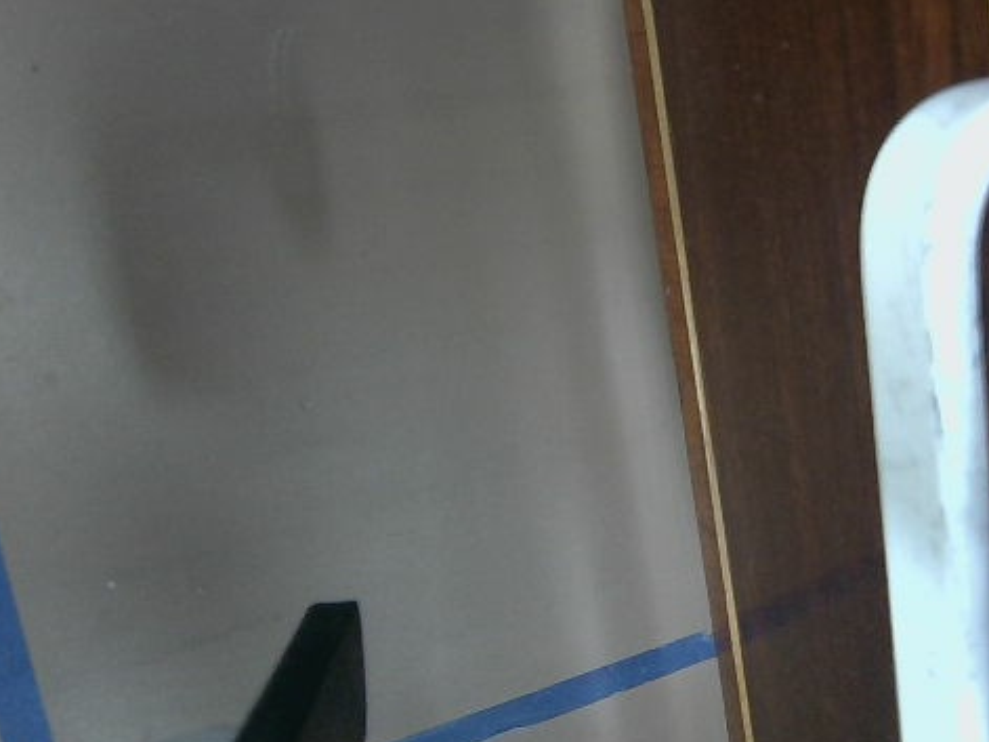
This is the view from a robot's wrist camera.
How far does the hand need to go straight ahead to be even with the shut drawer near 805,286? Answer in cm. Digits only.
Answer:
4.7
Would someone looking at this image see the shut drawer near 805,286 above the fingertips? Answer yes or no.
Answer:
Yes.
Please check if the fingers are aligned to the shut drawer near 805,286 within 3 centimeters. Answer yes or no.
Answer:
No.
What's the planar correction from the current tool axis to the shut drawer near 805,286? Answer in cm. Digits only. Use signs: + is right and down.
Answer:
3.4, -4.9
